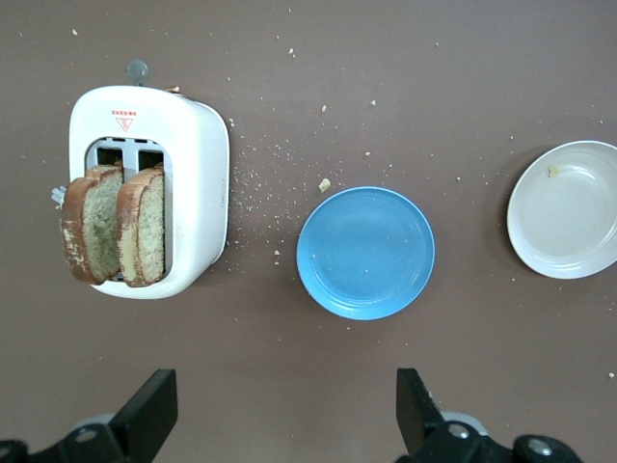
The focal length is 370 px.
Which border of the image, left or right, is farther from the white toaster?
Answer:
right
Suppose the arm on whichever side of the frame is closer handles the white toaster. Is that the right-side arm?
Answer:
no
